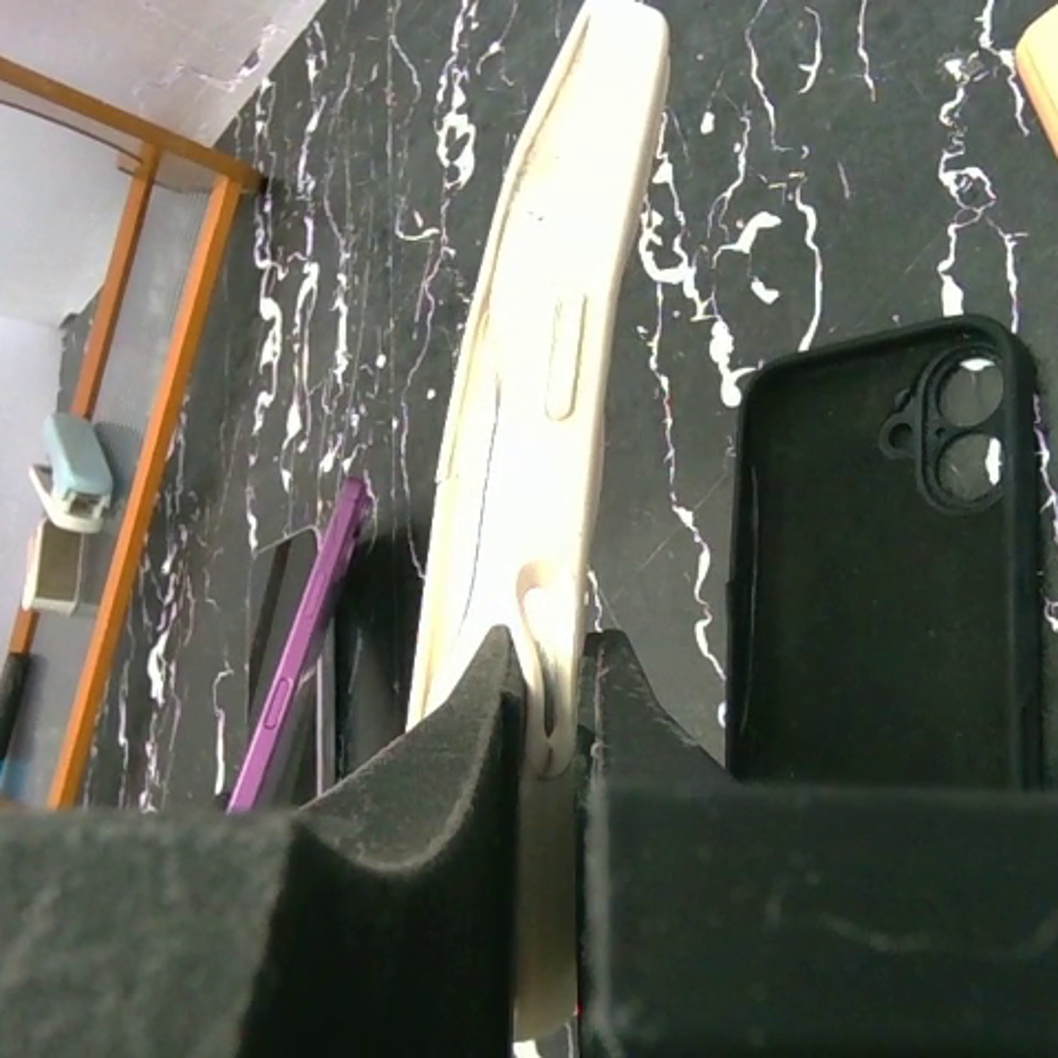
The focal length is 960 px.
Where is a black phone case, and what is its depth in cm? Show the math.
Pixel: (884, 594)
Opposite edges: (732, 553), (1039, 553)
Apparent size = 1039 - 732 = 307 px
Real size ≈ 7.6 cm
Depth = focal length * real size / apparent size = 960 * 7.6 / 307 = 23.8 cm
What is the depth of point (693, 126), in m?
0.305
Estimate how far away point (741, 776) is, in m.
0.247
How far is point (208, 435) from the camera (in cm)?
55.3
